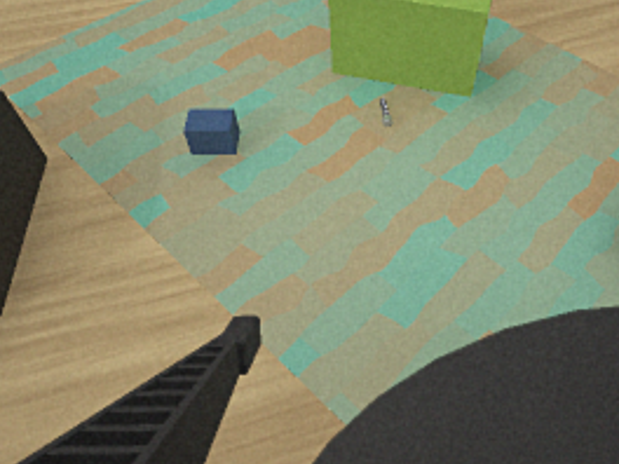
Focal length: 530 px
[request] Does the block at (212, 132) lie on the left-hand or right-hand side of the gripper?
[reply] Left
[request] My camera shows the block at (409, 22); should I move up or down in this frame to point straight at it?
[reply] Up
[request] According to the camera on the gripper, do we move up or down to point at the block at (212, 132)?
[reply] Up
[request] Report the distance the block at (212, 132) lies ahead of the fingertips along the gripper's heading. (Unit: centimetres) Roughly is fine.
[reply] Around 18 centimetres
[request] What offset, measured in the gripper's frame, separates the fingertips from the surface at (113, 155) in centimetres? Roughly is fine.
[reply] 18 centimetres left; 3 centimetres up; 19 centimetres forward
